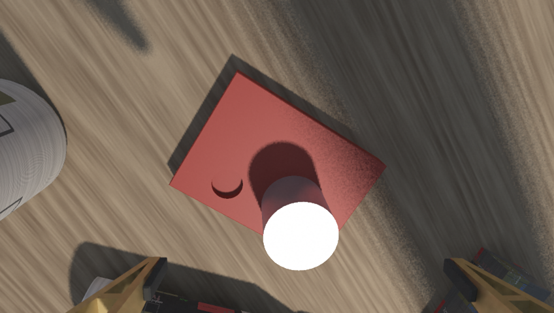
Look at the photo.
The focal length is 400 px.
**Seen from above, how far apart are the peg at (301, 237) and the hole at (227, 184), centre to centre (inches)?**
~1.7 inches

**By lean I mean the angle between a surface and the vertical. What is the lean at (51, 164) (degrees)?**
~0°

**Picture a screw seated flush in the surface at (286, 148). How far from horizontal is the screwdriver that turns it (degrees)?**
~90°

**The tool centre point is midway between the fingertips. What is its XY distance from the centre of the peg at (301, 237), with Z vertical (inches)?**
~1.1 inches

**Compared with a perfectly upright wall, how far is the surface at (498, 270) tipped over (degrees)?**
~0°

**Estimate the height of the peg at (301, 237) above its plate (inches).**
~1.6 inches

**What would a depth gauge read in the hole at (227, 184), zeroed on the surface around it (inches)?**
~0.2 inches

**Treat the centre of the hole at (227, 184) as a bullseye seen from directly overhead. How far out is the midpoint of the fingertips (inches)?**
~1.4 inches

